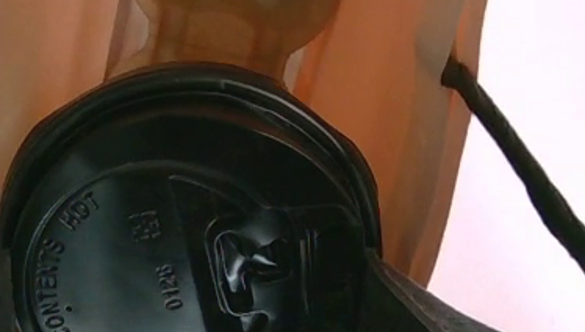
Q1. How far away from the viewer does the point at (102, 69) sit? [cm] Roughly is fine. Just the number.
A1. 24

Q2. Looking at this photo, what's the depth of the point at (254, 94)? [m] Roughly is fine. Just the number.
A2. 0.14

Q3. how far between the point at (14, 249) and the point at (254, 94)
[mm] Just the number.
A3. 60

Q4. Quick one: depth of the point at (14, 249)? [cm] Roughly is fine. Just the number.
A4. 14

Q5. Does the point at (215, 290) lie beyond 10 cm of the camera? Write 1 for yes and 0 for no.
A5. 1

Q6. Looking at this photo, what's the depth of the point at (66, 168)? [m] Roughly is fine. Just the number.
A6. 0.13

